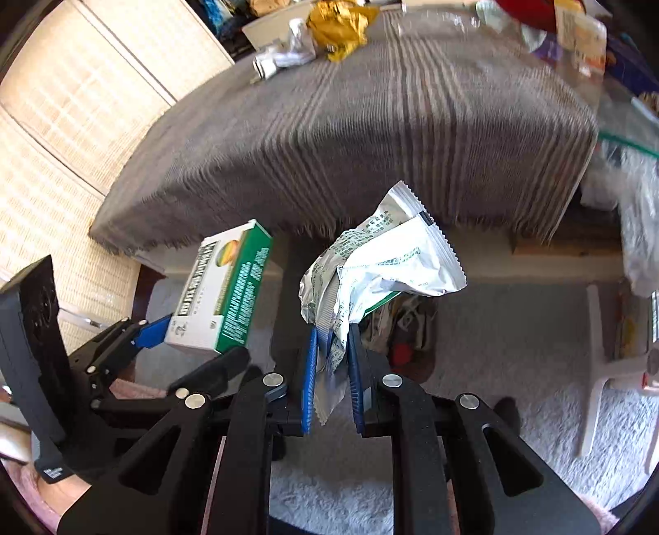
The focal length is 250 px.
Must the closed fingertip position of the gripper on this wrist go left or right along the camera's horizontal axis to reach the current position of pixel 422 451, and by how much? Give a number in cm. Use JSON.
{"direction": "right", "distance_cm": 2.1}

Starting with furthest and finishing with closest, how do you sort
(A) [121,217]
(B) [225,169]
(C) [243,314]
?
(A) [121,217] → (B) [225,169] → (C) [243,314]

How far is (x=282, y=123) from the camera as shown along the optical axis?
199 mm

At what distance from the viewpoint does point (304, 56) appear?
262 millimetres

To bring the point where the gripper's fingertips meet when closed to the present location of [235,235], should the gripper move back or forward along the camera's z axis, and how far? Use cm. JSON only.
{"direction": "forward", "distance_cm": 4.8}

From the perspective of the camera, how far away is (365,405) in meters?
0.068

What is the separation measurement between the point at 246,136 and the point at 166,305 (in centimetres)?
79.8

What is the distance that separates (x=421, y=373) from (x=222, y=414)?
0.429 m

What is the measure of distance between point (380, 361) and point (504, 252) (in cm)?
43.9

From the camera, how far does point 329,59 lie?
238 mm

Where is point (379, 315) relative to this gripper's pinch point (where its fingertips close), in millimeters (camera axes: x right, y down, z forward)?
(85, 39, 292)

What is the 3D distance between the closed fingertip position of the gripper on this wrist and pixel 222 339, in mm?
63

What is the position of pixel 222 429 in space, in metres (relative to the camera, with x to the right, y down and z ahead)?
(-0.034, 0.050, 0.063)

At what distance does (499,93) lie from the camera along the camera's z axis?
4.81 inches

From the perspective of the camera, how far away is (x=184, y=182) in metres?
0.249

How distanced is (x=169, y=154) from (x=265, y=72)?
0.198m

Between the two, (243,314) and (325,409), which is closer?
(325,409)

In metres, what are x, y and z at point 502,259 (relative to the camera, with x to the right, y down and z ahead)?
(0.323, -0.021, 0.392)

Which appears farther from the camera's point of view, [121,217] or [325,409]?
[121,217]

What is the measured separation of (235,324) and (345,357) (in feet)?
0.238

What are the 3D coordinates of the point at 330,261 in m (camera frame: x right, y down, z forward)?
(0.001, -0.005, 0.129)

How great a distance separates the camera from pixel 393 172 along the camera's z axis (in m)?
0.200

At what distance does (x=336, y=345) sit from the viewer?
0.361 feet

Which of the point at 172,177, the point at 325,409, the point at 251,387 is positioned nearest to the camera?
the point at 251,387

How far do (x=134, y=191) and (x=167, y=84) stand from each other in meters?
0.784

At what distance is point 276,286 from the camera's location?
0.602m

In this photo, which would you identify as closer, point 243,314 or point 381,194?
point 243,314
